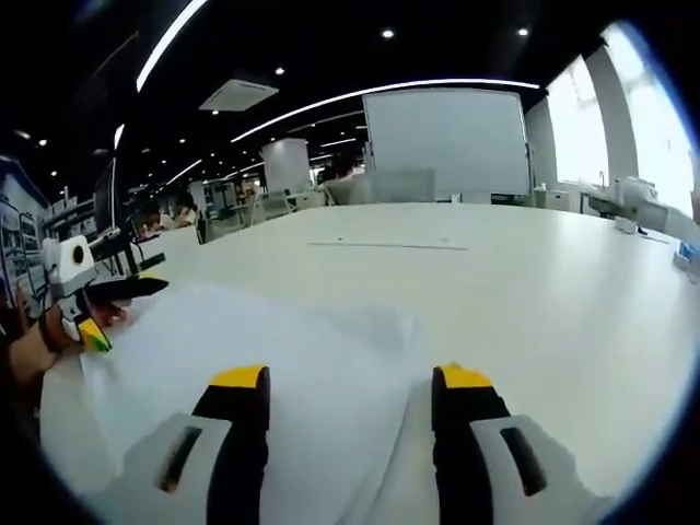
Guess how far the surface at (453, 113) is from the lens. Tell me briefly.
From where the picture was taken, the surface at (453, 113) is about 92 cm away.
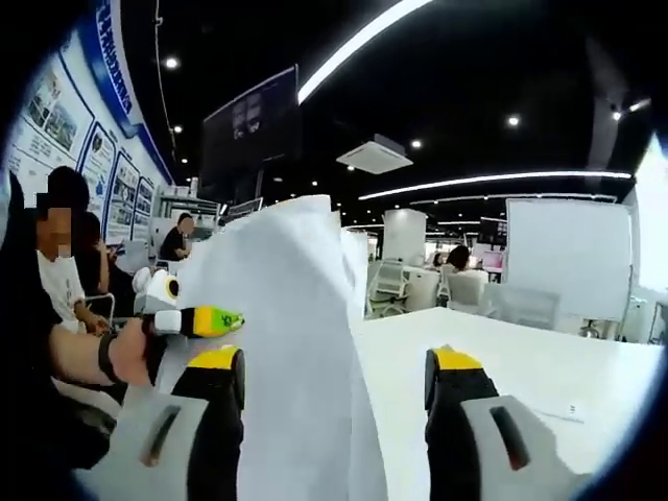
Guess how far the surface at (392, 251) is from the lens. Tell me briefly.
From where the picture was taken, the surface at (392, 251) is about 528 cm away.
